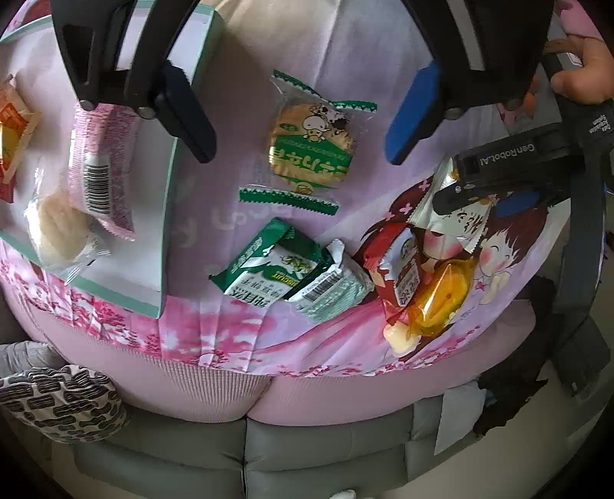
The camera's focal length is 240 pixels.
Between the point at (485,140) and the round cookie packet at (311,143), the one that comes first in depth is the round cookie packet at (311,143).
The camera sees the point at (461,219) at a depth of 0.165 m.
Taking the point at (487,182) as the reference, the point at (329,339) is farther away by 0.161 m.
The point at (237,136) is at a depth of 0.132 m.
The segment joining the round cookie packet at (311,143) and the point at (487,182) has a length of 0.104 m.
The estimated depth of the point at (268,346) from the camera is 0.254 m.
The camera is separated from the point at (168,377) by 0.312 m.
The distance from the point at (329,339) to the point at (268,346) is 0.074 m.
